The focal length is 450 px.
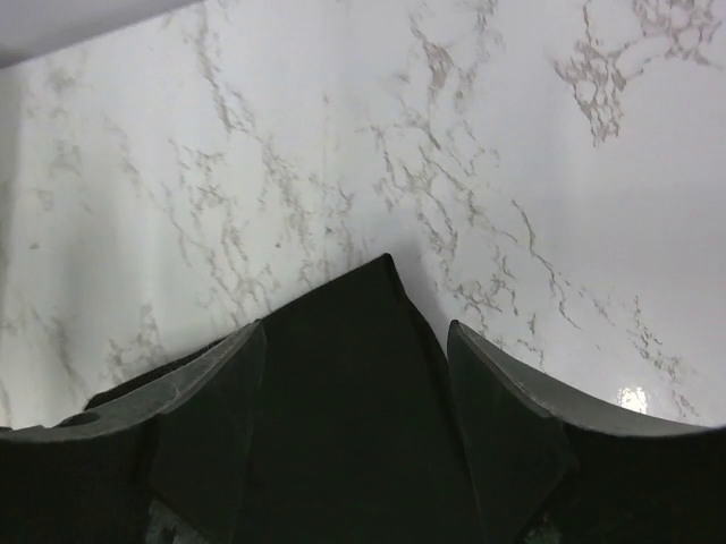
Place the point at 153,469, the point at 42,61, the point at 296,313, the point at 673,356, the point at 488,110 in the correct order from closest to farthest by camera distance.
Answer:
the point at 153,469 < the point at 673,356 < the point at 488,110 < the point at 296,313 < the point at 42,61

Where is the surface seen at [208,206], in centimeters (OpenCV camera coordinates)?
(-10.7, -4.6, 30.9)

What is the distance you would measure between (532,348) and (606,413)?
15.2cm

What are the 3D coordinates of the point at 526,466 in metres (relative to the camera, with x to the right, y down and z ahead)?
(0.030, 0.035, 0.080)

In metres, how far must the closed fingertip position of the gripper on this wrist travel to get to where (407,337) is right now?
0.092

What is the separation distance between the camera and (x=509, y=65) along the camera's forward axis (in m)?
0.230

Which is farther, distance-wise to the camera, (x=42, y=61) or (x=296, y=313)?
(x=42, y=61)

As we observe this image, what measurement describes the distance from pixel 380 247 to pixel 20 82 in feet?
1.288

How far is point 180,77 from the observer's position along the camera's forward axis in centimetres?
32.4

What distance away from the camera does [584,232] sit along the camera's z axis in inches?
8.38

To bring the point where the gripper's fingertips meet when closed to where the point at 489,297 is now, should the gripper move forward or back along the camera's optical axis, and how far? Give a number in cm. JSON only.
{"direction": "forward", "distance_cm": 8.1}

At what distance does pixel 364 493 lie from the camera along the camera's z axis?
243mm

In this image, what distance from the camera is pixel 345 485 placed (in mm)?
247

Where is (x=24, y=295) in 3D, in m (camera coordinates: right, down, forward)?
(-0.301, 0.020, 0.393)

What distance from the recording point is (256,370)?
13.7cm

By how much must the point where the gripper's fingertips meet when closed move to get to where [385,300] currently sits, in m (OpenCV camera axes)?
(0.015, -0.006, 0.093)

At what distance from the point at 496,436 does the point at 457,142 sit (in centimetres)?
17.9

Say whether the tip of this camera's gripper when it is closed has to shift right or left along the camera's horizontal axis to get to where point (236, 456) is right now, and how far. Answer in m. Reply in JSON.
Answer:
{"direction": "left", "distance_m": 0.031}

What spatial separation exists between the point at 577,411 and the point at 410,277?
173 millimetres

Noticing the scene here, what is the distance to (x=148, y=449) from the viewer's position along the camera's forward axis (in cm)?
6.9

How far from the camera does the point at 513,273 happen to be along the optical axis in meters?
0.226

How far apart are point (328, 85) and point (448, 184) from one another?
10.1 cm

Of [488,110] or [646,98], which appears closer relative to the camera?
[646,98]

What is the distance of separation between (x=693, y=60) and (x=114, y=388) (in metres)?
0.408

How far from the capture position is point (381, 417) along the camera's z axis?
0.239 meters

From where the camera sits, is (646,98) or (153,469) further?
(646,98)

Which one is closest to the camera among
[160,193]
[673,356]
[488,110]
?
[673,356]
